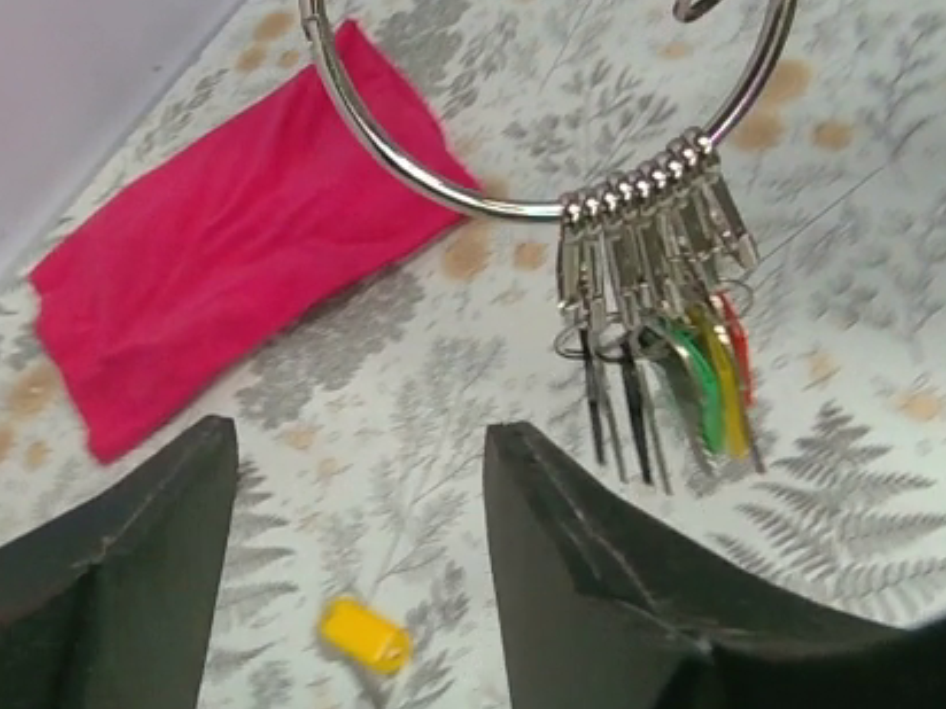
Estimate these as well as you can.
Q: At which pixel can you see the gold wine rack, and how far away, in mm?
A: I'd need a view that shows the gold wine rack, and this one doesn't.
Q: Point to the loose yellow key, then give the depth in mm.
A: (x=366, y=634), 418 millimeters
